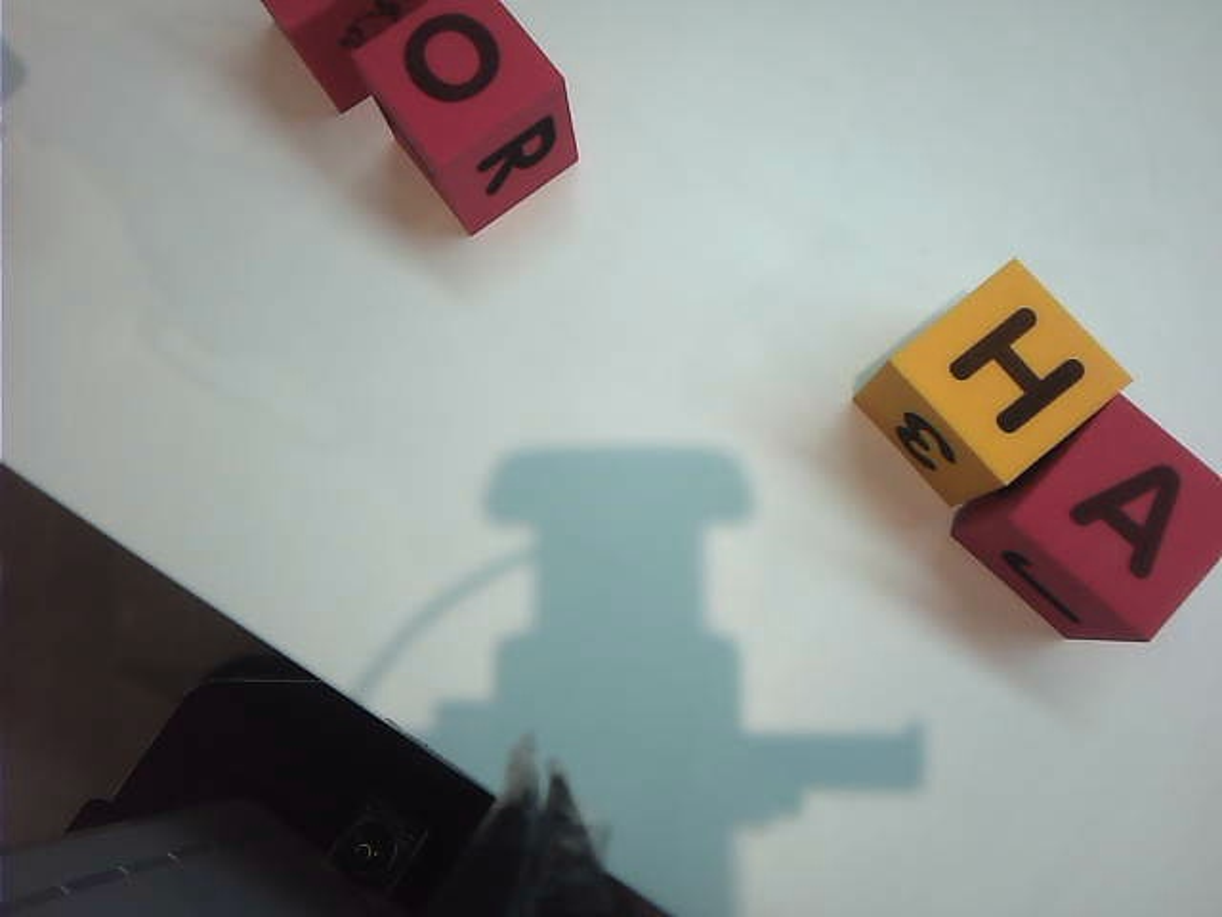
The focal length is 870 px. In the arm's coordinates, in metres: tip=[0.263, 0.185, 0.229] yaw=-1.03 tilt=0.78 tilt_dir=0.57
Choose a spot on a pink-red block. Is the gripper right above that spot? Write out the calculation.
Pink-red block: pixel (1098, 518)
Spot straight below the gripper: (619, 705)
Error right in the picture ≈ 0.137 m
Error up in the picture ≈ 0.057 m
Picture right, in the arm's axes = (cos(yaw), sin(yaw)) = (cos(-1.03), sin(-1.03)) = (0.515, -0.857)
Picture up, in the arm's axes = (-sin(yaw), cos(yaw)) = (0.857, 0.515)
Move = error right × picture right + error up × picture up = 0.137 × (0.515, -0.857) + 0.057 × (0.857, 0.515) = (0.119, -0.088) m
New position = tip + move = (0.263, 0.185) + (0.119, -0.088) = (0.382, 0.097) m
Length of the move = √(0.119² + (-0.088)²) = 0.148 m
Lined up (within 0.02 m)? 0.148 ≥ 0.02, so no
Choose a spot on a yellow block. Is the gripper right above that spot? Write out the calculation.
Yellow block: pixel (993, 383)
Spot straight below the gripper: (619, 705)
Error right in the picture ≈ 0.110 m
Error up in the picture ≈ 0.096 m
Picture right, in the arm's axes = (cos(yaw), sin(yaw)) = (cos(-1.03), sin(-1.03)) = (0.515, -0.857)
Picture up, in the arm's axes = (-sin(yaw), cos(yaw)) = (0.857, 0.515)
Move = error right × picture right + error up × picture up = 0.110 × (0.515, -0.857) + 0.096 × (0.857, 0.515) = (0.139, -0.045) m
New position = tip + move = (0.263, 0.185) + (0.139, -0.045) = (0.402, 0.140) m
Length of the move = √(0.139² + (-0.045)²) = 0.146 m
Lined up (within 0.02 m)? 0.146 ≥ 0.02, so no
